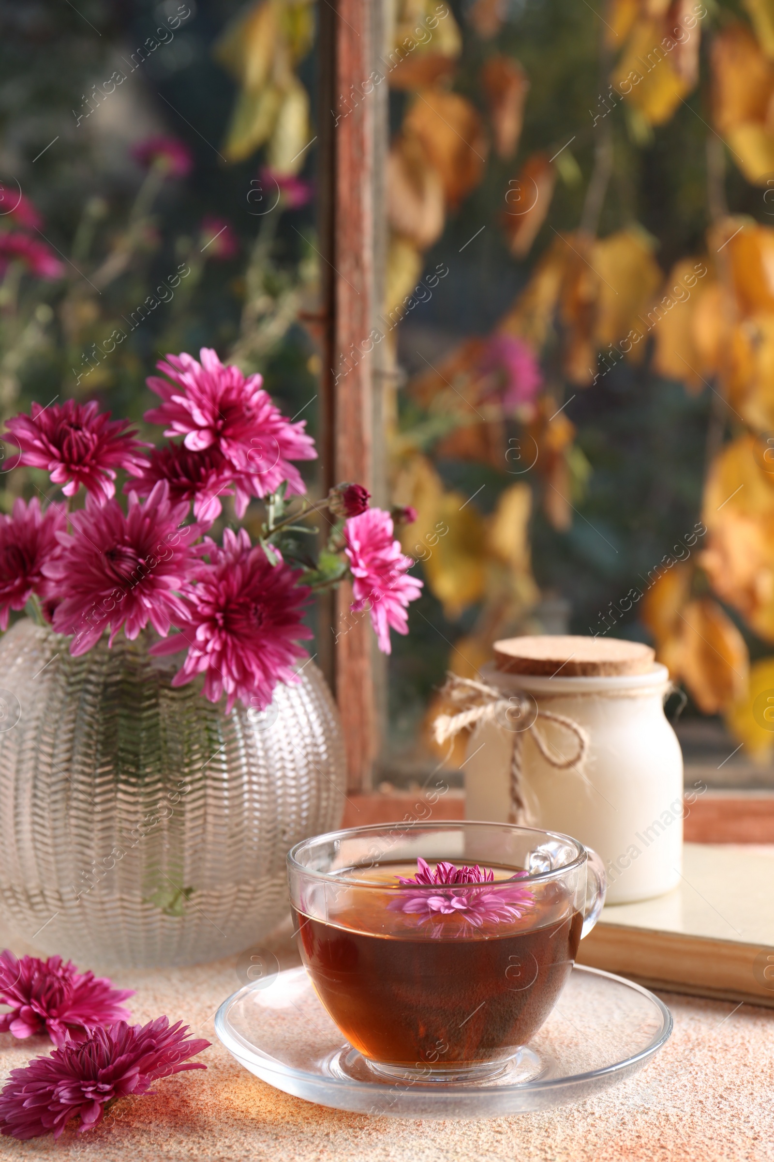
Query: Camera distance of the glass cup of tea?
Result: 527 mm
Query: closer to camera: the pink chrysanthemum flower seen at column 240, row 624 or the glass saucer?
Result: the glass saucer
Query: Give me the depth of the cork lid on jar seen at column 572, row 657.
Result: 676 mm
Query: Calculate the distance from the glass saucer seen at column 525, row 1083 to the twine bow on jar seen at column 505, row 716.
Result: 184 mm
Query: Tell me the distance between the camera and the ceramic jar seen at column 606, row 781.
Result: 666 mm
